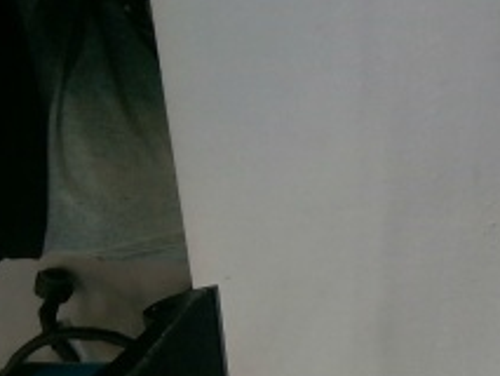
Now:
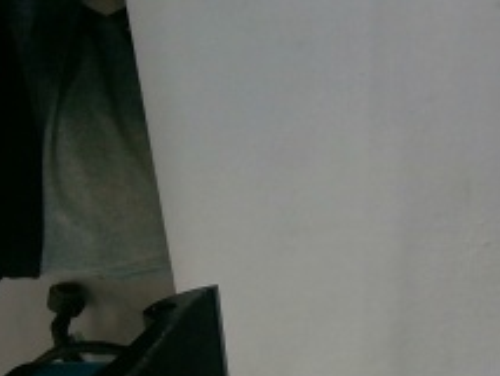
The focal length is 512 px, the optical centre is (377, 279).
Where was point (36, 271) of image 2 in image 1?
[38, 251]
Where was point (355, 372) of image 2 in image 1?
[363, 350]
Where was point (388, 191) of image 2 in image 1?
[399, 173]
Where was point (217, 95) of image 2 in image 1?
[233, 76]
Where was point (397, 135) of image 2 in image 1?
[409, 118]
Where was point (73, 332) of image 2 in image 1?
[62, 318]
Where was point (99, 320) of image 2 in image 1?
[88, 306]
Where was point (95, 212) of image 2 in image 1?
[99, 193]
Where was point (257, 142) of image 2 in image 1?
[272, 123]
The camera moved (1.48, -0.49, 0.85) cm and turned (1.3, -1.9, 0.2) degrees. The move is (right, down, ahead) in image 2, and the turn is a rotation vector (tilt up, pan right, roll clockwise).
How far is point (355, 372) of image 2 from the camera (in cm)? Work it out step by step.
In image 1: (363, 350)
Lens distortion: small
With the camera's turn undone = (363, 350) rotated by (-1.3, 1.9, -0.2) degrees = (380, 362)
Parallax in x = 380 - 355 = 25 px
Pixels from centre = 380 - 377 = 3 px
Depth = (focal length · move right - pixels from centre · move ahead) / parallax = (512 · 1.48 - 3 · 0.85) / 25 = (757.76 - 2.55) / 25 = 755.21 / 25 = 30.2 cm
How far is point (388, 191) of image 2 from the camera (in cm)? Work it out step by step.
In image 1: (399, 173)
Lens distortion: small
With the camera's turn undone = (399, 173) rotated by (-1.3, 1.9, -0.2) degrees = (416, 185)
Parallax in x = 416 - 388 = 28 px
Pixels from centre = 416 - 377 = 39 px
Depth = (focal length · move right - pixels from centre · move ahead) / parallax = (512 · 1.48 - 39 · 0.85) / 28 = (757.76 - 33.15) / 28 = 724.61 / 28 = 25.9 cm
